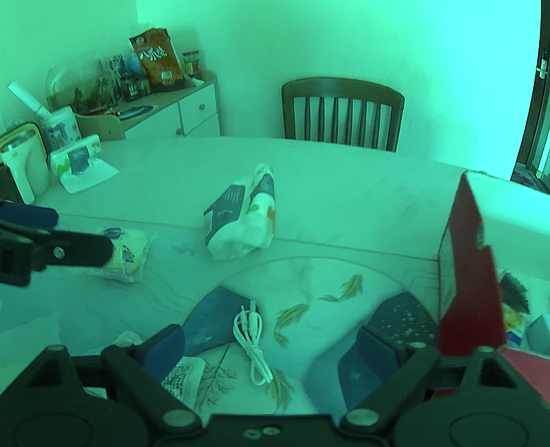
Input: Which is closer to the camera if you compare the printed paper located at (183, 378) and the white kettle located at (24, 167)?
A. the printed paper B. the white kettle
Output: A.
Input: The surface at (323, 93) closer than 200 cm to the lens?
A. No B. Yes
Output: B.
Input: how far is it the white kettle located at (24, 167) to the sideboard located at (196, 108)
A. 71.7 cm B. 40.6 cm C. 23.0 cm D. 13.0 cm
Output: A.
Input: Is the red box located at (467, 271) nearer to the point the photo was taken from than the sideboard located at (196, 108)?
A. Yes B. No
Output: A.
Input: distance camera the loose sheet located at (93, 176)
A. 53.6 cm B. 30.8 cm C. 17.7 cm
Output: A.
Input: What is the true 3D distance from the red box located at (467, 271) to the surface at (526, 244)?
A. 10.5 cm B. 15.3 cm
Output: B.
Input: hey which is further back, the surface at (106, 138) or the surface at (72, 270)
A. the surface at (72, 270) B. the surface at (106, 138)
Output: B.
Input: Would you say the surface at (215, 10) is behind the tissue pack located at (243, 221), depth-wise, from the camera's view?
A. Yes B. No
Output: A.
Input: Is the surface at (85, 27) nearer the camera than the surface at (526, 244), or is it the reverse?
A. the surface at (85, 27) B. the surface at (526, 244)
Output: B.
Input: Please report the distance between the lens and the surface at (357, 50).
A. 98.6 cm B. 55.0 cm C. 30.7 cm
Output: A.
